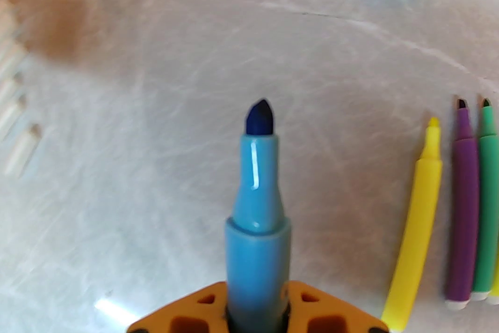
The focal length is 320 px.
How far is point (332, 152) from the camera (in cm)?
16.4
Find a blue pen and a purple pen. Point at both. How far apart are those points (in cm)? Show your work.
Blue pen: at (258, 228), depth ≈ 6.1 cm
Purple pen: at (466, 165), depth ≈ 14.2 cm
Gap in the image plane ≈ 11.8 cm
Depth gap = 14.2 − 6.1 = 8.1 cm
Total distance = √(gap in the image plane² + depth gap²) = √(11.8² + 8.1²) = 14.3 cm
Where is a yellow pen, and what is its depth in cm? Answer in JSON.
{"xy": [428, 166], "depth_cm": 14.6}
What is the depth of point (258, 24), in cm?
18.8
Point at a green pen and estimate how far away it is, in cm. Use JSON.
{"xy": [488, 143], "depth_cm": 14.3}
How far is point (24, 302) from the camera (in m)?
0.156
